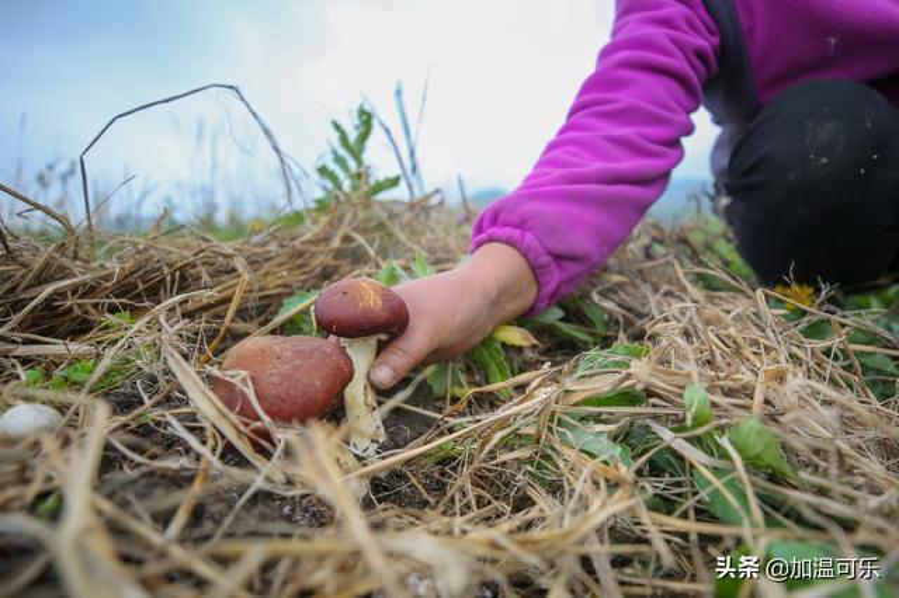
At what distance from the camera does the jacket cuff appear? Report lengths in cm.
About 48.8 cm.
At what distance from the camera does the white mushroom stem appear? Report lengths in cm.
About 39.4 cm.
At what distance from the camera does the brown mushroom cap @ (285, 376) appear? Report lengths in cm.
About 32.6 cm.
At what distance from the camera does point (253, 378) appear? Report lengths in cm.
About 32.3 cm.
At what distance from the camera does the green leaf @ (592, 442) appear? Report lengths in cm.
About 32.4 cm.
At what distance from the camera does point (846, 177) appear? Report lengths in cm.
About 51.9 cm.
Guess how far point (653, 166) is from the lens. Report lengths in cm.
About 52.3 cm.
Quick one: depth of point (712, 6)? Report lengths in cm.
About 55.3 cm.
